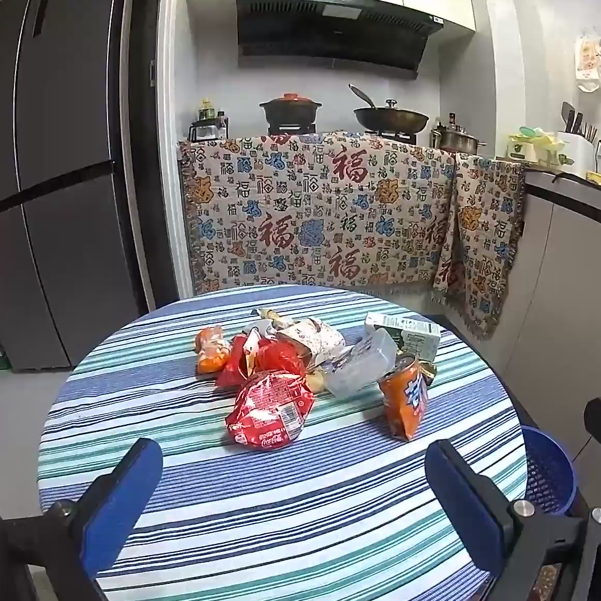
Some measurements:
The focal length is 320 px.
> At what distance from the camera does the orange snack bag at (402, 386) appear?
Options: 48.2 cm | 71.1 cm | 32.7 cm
32.7 cm
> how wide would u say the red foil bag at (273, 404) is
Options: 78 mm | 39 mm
78 mm
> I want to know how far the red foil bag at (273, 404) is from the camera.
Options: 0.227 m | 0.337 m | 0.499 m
0.337 m
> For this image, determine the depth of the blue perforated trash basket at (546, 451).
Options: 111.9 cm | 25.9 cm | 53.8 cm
53.8 cm
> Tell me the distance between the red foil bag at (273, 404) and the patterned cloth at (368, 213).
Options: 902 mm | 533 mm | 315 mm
902 mm
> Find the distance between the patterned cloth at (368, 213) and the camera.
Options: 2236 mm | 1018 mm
1018 mm
